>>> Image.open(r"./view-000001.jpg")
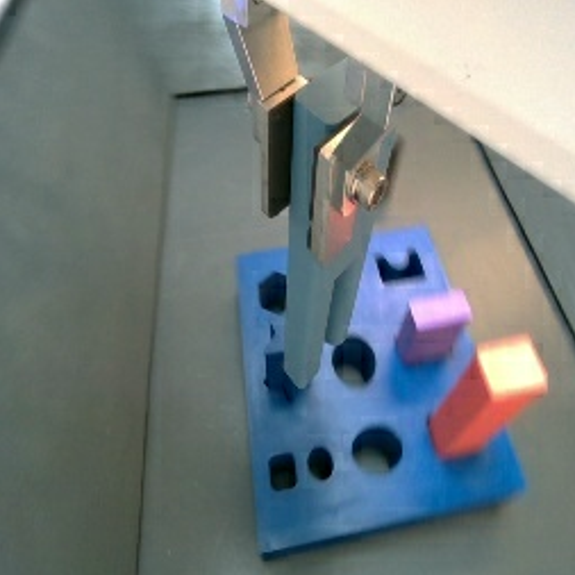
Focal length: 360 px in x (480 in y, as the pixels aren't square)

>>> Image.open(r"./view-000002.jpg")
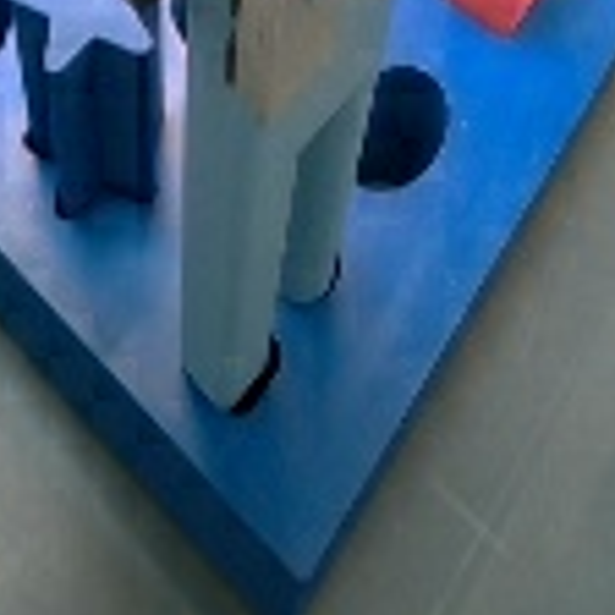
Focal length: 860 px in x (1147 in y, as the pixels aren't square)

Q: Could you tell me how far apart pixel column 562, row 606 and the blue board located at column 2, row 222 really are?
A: 19.3 cm
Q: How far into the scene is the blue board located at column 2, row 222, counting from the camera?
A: 25.3 cm
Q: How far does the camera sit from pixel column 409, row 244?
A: 27.0 cm
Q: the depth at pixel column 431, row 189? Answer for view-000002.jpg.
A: 27.9 cm
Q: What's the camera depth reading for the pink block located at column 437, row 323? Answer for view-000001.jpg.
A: 30.9 cm
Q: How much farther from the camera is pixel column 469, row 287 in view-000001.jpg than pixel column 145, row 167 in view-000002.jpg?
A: 19.6 cm
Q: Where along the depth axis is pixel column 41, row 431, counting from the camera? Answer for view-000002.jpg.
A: 28.3 cm
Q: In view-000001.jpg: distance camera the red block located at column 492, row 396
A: 23.0 cm
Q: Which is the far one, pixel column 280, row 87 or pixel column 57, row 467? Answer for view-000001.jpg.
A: pixel column 57, row 467
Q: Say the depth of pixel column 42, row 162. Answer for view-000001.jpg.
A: 37.3 cm
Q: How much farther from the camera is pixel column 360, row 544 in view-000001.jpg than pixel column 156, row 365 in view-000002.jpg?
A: 7.8 cm
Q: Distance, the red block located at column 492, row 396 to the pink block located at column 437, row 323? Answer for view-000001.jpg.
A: 8.4 cm
